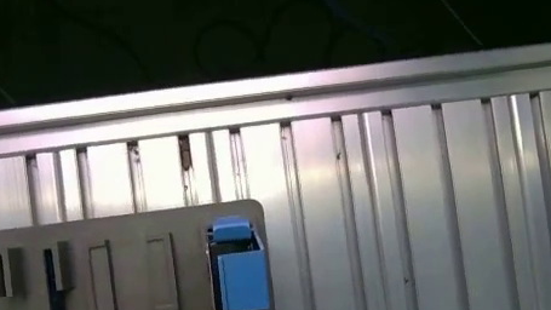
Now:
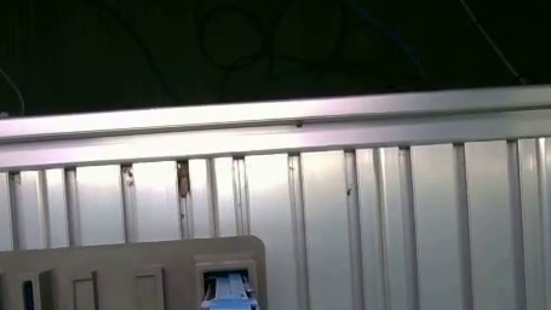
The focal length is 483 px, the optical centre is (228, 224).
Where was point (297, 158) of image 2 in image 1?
[288, 127]
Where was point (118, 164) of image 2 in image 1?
[124, 142]
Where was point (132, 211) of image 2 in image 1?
[140, 186]
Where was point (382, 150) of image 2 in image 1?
[365, 116]
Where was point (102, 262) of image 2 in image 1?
[114, 230]
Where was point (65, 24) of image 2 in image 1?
[66, 47]
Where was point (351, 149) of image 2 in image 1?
[337, 117]
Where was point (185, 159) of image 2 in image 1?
[186, 134]
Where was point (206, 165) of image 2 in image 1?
[205, 138]
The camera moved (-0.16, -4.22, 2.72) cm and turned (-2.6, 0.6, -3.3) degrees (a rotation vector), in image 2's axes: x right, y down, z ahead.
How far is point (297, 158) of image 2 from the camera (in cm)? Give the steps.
Match in image 1: (288, 127)
Lens distortion: small
Without the rotation = (288, 127) rotated by (2.6, -0.6, 3.3) degrees = (290, 108)
Disparity in y = 108 − 158 = -50 px
Pixels from centre = 108 − 224 = -116 px
Depth = (focal length × move down − pixels from centre × move ahead) ÷ disparity = (483 × (-4.22) − (-116) × 2.72) ÷ (-50) = (-2038.26 − (-315.52)) ÷ (-50) = -1722.74 ÷ (-50) = 34.5 cm
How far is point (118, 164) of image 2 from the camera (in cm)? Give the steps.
Match in image 1: (124, 142)
Lens distortion: small
Without the rotation = (124, 142) rotated by (2.6, -0.6, 3.3) degrees = (123, 113)
Disparity in y = 113 − 164 = -51 px
Pixels from centre = 113 − 224 = -111 px
Depth = (focal length × move down − pixels from centre × move ahead) ÷ disparity = (483 × (-4.22) − (-111) × 2.72) ÷ (-51) = (-2038.26 − (-301.92)) ÷ (-51) = -1736.34 ÷ (-51) = 34.0 cm
